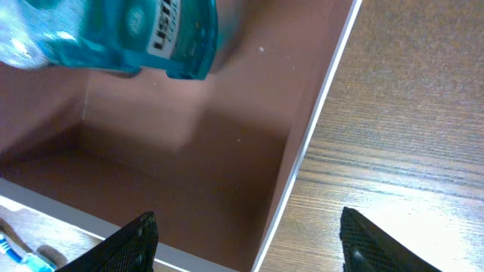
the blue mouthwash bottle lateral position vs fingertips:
Left: 5 cm.
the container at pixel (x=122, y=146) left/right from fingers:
Left: 11 cm.
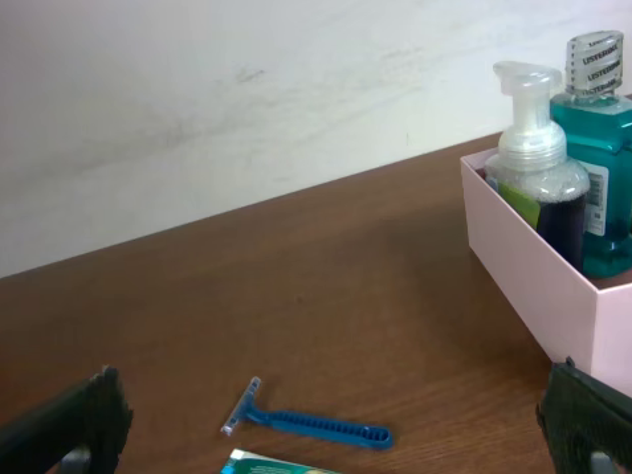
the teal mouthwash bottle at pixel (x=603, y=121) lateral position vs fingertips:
Right: 17 cm.
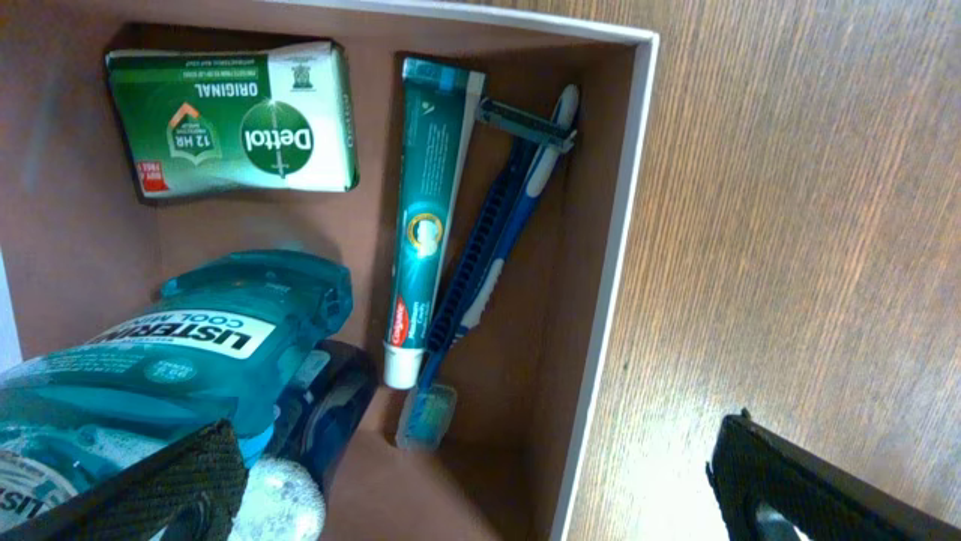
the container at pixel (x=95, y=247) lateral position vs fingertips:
Left: 15 cm.
